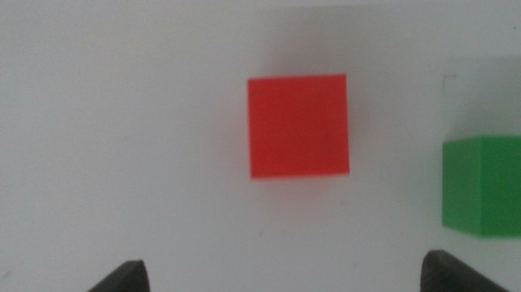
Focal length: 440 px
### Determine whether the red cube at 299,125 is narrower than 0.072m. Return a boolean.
true

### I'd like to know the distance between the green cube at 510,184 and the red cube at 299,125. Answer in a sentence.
From the green cube at 510,184 to the red cube at 299,125 it is 0.108m.

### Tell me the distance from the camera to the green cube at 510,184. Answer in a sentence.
The green cube at 510,184 is at a depth of 0.220m.

